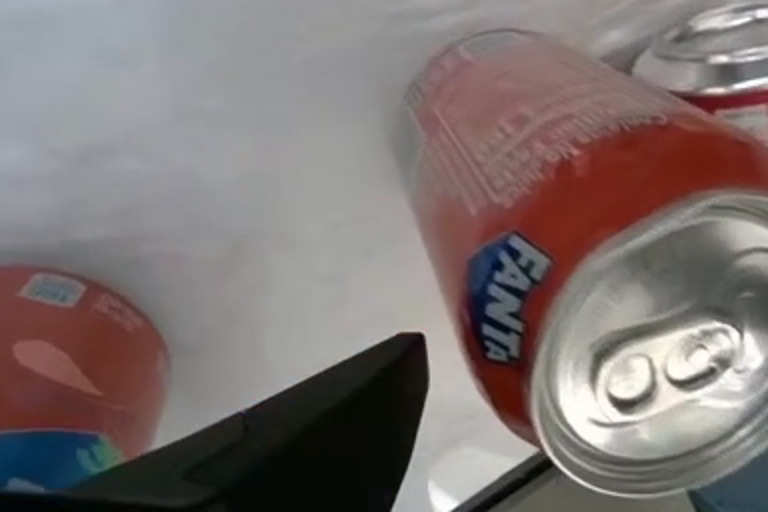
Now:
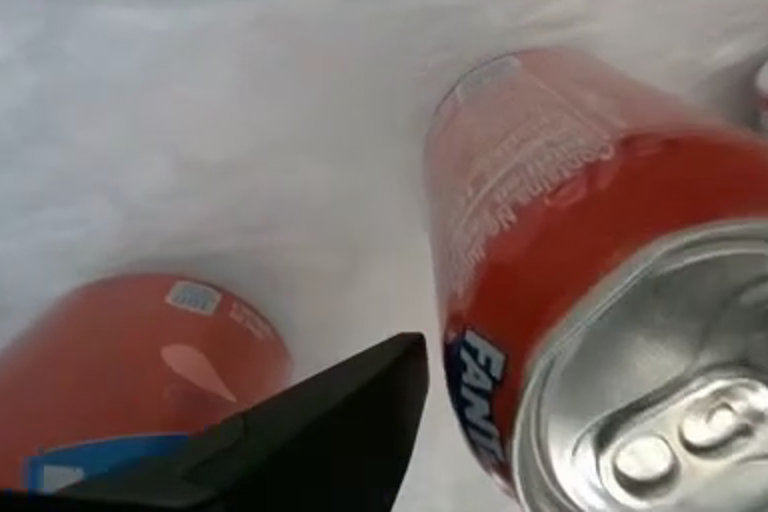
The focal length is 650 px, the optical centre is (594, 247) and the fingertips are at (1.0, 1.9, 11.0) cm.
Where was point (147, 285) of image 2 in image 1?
out of view
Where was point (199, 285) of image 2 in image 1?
[59, 276]
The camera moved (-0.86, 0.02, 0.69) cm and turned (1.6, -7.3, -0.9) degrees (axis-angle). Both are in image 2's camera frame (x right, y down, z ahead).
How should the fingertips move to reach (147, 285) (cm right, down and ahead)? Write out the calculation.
In image 1: out of view, so can't triangulate
Depth: about 16.7 cm
Right of the camera = (x - centre x) * depth / focal length = (147 - 594) * 16.7 / 650 = -11.5 cm
Down from the camera = (y - centre y) * depth / focal length = (285 - 247) * 16.7 / 650 = 1.0 cm
From the fingertips = (right, down, depth) - fingertips = (-11.5, 1.0, 16.7) - (1.0, 1.9, 11.0) = (-12.5, -0.9, 5.7) cm
If I closed now, would that point be between the fingertips? no
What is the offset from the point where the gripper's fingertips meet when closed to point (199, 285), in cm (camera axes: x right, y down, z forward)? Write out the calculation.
In image 1: (59, 276)
Lens distortion: small, but there's too little parallax to triangulate reliably
Depth: about 17.3 cm
Right of the camera = (x - centre x) * depth / focal length = (199 - 594) * 17.3 / 650 = -10.5 cm
Down from the camera = (y - centre y) * depth / focal length = (285 - 247) * 17.3 / 650 = 1.0 cm
From the fingertips = (right, down, depth) - fingertips = (-10.5, 1.0, 17.3) - (1.0, 1.9, 11.0) = (-11.5, -0.9, 6.3) cm
If I closed now, would that point be between the fingertips? no
